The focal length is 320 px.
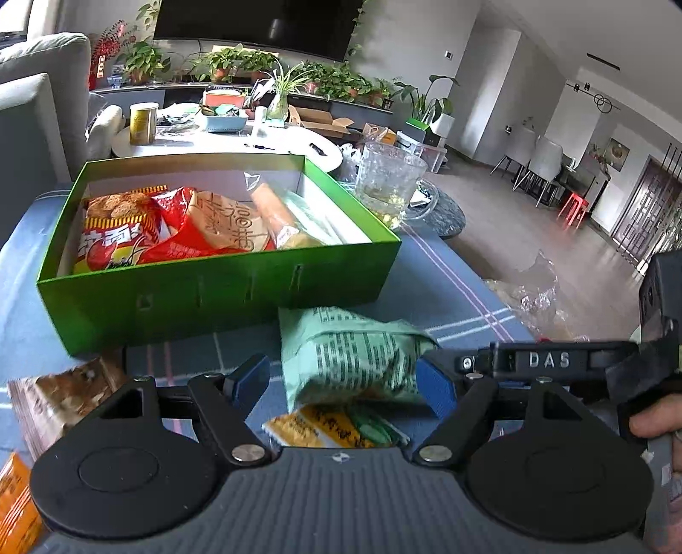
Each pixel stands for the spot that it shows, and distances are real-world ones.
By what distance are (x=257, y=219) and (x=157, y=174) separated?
147 mm

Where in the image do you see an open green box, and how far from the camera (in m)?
(213, 294), 0.201 m

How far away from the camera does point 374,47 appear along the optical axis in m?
2.313

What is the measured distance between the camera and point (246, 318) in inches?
9.13

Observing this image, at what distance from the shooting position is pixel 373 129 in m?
2.502

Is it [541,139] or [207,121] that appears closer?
[207,121]

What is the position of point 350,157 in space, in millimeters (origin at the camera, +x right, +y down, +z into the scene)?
(31, -475, 1112)

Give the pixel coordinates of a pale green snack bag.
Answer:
[354,358]

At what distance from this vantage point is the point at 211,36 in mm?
1656

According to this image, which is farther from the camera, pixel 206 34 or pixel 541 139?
pixel 541 139

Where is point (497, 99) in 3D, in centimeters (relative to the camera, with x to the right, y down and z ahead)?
(209.1, -250.0, 339.1)

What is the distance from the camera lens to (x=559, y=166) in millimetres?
3181

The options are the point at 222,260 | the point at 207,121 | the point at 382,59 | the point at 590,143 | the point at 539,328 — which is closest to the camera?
the point at 222,260

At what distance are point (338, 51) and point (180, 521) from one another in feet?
9.740

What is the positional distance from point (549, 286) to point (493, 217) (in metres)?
2.451

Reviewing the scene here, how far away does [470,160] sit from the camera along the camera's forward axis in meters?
4.071

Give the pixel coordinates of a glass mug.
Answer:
[390,188]

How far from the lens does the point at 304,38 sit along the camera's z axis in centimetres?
199.4

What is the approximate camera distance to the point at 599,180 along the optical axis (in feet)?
13.925

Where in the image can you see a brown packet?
(56, 401)

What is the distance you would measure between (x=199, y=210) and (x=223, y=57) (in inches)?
89.66

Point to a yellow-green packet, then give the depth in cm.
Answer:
[333, 428], 17.3 cm
